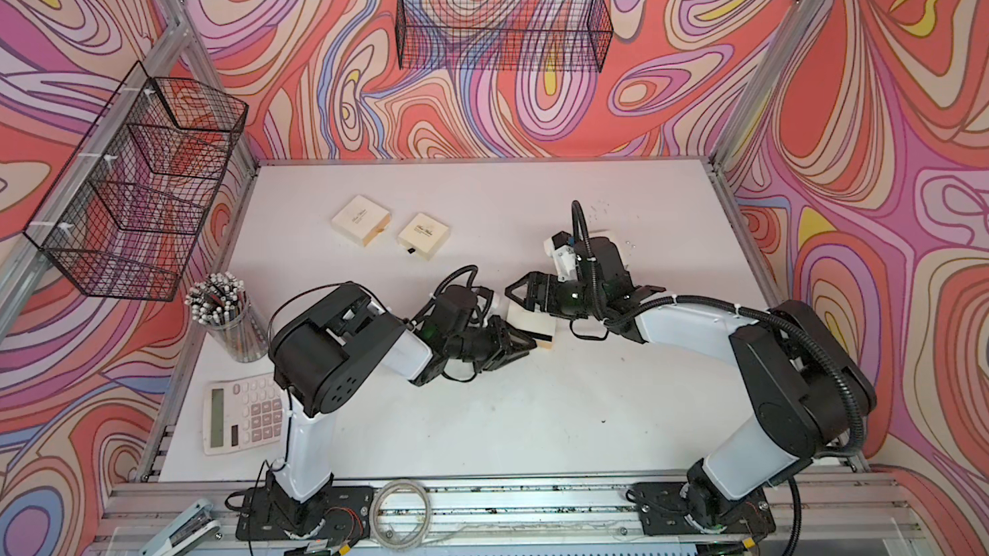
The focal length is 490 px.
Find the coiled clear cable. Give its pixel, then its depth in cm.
(423, 496), 74.6 cm
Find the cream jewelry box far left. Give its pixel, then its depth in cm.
(362, 219), 106.5 cm
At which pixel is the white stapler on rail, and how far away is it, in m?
(198, 524), 0.710 m
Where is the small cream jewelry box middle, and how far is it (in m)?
(423, 235), 1.043 m
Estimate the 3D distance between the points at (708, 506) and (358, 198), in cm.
83.7
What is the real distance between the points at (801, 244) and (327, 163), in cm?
107.8
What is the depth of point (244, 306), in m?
0.812
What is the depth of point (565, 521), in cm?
74.1
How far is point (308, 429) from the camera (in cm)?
54.7
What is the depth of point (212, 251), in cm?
108.6
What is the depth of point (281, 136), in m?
1.198
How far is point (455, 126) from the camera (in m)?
1.191
